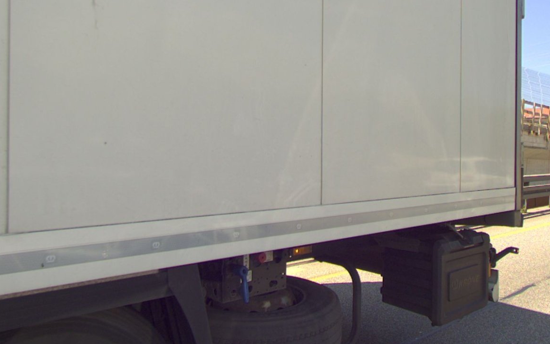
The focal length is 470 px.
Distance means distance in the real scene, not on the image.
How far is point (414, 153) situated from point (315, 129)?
3.11ft

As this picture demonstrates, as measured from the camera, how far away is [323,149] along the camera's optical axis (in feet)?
5.86

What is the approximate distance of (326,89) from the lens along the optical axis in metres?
1.80

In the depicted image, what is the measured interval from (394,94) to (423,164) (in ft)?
1.45

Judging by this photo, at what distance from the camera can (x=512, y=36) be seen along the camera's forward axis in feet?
10.6

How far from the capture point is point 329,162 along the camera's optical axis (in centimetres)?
210

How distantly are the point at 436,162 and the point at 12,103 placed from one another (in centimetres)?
214

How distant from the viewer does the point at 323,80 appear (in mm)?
1776

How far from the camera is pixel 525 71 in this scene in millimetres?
3340

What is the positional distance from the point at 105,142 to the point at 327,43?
34.3 inches

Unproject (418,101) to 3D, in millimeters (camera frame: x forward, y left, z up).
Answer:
(2527, -773, 365)

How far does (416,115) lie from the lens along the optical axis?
251cm

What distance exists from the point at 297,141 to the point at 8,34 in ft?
3.09

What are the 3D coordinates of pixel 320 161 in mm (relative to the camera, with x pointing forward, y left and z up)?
(2071, -202, 46)

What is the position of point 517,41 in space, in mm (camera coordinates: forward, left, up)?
(3311, -1725, 889)

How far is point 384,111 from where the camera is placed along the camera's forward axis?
236 centimetres

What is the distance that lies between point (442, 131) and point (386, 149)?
64 cm

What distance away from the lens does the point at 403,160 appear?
247cm
